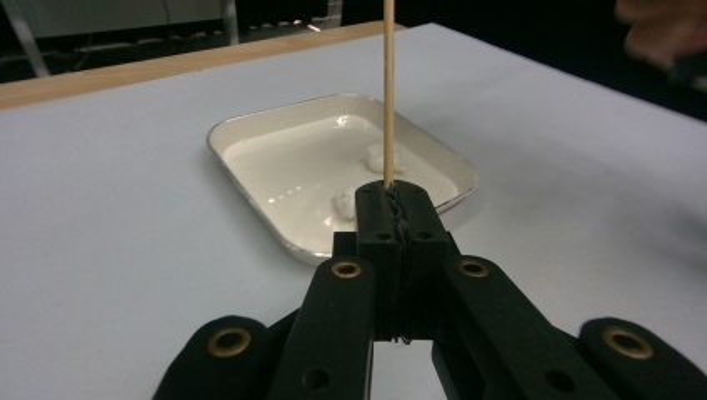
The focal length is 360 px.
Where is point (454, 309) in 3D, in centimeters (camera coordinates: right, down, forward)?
(1.9, 2.0, 6.7)

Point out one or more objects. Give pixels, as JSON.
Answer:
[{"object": "thin wooden skewer", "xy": [387, 92]}]

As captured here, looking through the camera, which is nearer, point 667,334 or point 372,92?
point 667,334

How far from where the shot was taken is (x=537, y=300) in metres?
0.201

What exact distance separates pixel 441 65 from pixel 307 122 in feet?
0.757

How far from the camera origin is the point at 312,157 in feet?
0.894

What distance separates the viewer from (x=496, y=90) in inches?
16.20

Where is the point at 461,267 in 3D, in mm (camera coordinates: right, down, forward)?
(22, 14, 74)

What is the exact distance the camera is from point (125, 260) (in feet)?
0.620

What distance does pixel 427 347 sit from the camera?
0.172 meters

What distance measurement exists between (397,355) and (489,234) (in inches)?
4.28

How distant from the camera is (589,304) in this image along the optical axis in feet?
0.666

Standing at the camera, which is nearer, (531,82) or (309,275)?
(309,275)

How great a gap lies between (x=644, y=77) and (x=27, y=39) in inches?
69.29

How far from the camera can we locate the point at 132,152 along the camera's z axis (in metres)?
0.256

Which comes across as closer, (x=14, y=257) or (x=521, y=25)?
(x=14, y=257)

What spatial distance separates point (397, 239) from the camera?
0.265 feet

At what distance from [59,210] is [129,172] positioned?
0.149 ft
